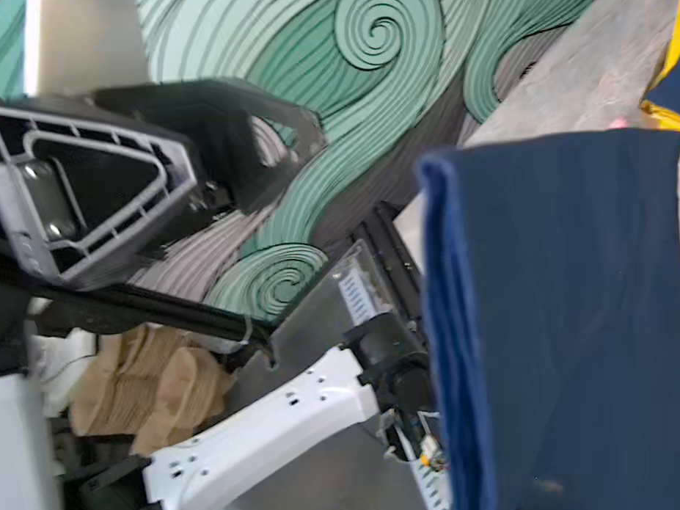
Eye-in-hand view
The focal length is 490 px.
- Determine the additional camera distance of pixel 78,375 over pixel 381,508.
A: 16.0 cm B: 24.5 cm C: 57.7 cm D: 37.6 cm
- D
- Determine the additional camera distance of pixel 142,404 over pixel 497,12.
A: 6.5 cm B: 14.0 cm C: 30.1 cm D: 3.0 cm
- C
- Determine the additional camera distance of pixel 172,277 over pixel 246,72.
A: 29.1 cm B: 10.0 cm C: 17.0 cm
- C
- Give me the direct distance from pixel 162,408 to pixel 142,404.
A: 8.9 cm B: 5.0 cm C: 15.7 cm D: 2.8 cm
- B
